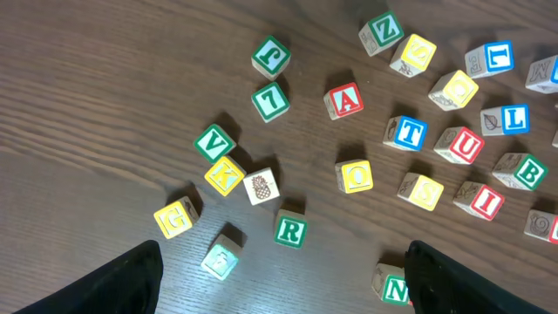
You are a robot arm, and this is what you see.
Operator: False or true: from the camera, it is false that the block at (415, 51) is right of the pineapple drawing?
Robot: false
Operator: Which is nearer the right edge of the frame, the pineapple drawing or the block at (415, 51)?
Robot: the block
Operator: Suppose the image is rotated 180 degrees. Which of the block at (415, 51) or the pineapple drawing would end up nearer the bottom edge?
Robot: the block
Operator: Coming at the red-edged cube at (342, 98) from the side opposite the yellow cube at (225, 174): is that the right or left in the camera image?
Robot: right
